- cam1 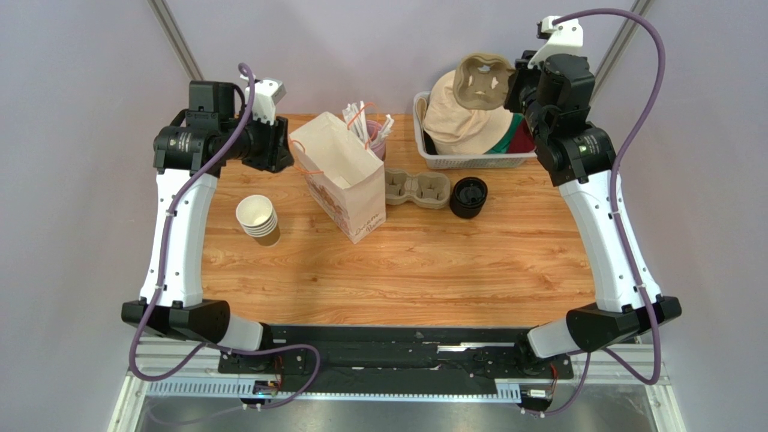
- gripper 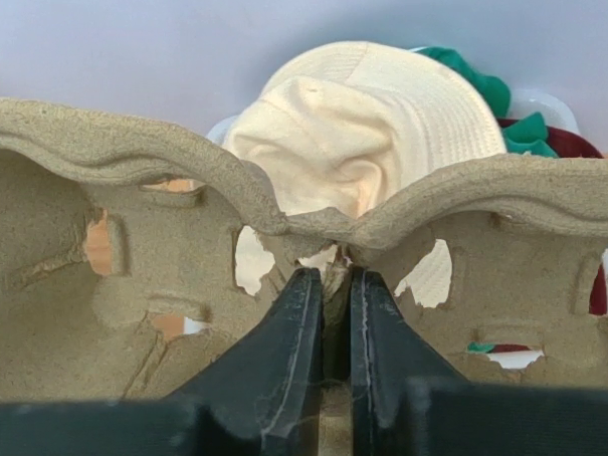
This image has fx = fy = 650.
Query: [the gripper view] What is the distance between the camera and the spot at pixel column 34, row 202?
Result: Around 18.3 centimeters
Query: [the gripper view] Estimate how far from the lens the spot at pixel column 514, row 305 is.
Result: Around 17.7 centimeters
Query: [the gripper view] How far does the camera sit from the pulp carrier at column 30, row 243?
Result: Around 18.5 centimeters
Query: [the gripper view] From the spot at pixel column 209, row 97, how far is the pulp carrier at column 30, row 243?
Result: Around 46.8 centimeters
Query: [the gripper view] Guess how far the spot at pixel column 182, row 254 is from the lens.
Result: Around 19.2 centimeters
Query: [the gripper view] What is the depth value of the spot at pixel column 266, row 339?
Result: Around 10.0 centimeters
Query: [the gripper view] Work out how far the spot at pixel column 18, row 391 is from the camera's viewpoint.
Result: Around 18.4 centimeters
